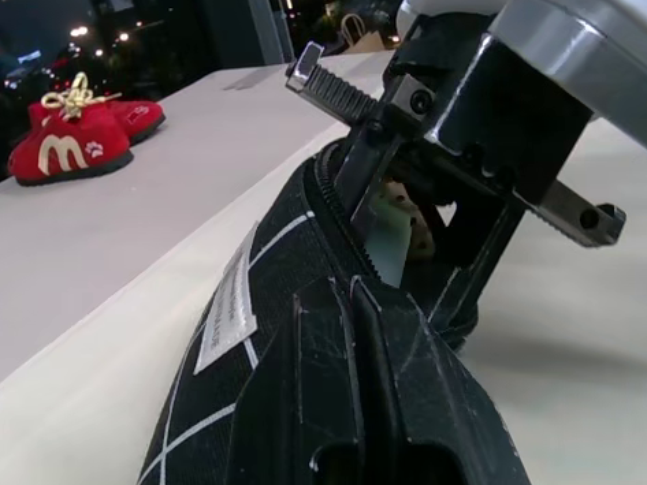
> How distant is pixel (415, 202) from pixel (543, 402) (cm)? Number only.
8.1
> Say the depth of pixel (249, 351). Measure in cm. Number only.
12.3
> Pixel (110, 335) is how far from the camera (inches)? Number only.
11.0
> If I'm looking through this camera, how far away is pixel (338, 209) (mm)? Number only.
133
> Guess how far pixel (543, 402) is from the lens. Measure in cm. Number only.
18.0
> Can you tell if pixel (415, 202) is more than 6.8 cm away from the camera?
Yes
